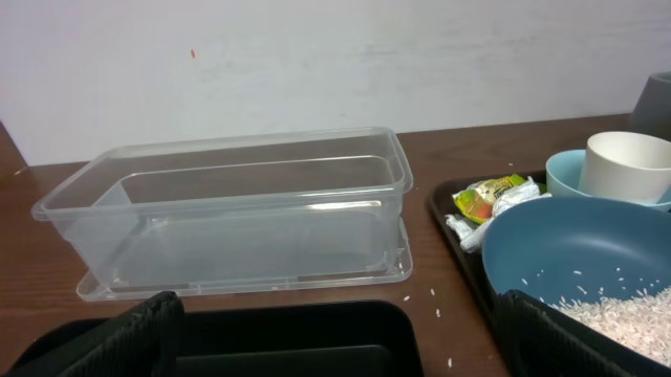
[INFO] up/down move to align with the rice at pixel (632, 320) (tool frame): down by 129 mm
[INFO] fingers to the rice at pixel (632, 320) forward along the gripper's pointing direction: 115 mm
[INFO] the rice at pixel (632, 320) offset from gripper (L/R): right by 223 mm
